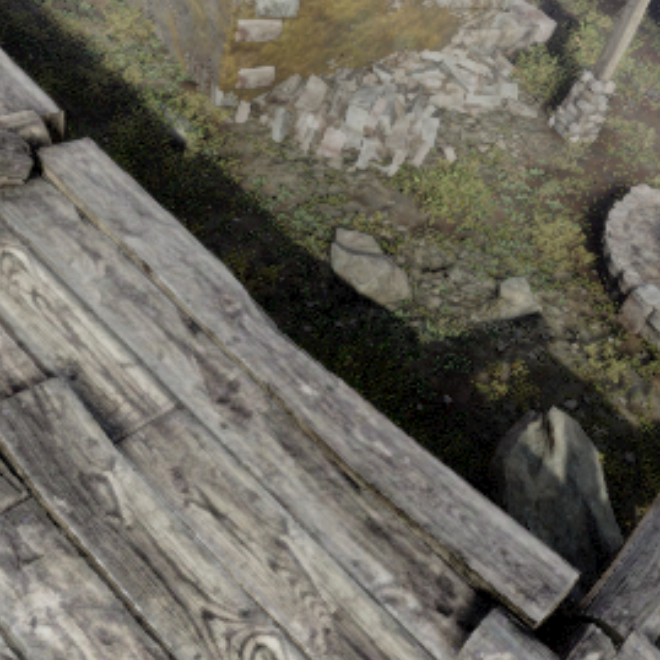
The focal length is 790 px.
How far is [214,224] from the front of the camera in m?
10.9

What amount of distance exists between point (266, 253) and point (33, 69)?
4940 millimetres

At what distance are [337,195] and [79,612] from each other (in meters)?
8.76

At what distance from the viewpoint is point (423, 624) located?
391 cm

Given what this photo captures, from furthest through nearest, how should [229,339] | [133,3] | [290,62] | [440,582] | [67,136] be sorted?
[133,3] > [290,62] > [67,136] > [229,339] > [440,582]

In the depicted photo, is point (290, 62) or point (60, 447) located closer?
point (60, 447)

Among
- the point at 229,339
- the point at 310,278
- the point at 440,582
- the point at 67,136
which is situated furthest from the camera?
the point at 67,136

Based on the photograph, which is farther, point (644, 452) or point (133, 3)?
point (133, 3)

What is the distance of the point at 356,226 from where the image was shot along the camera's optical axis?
11330 mm

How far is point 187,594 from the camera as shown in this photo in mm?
3813

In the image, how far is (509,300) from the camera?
423 inches

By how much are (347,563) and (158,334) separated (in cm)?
175

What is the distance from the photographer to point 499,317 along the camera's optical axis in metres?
10.6

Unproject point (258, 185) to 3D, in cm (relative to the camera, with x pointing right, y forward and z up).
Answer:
(-95, 1166, 213)

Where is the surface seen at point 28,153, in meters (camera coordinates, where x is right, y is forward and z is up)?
(-1.88, 5.44, 1.16)

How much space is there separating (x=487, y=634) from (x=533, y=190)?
1023cm

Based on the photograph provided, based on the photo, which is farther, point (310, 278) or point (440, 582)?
point (310, 278)

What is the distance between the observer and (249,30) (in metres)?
12.1

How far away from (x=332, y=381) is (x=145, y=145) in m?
7.92

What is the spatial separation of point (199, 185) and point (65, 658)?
8.44 meters

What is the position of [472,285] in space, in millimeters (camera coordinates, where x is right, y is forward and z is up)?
(2061, 10989, 642)

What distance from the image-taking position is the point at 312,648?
376 centimetres

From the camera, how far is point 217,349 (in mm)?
4842
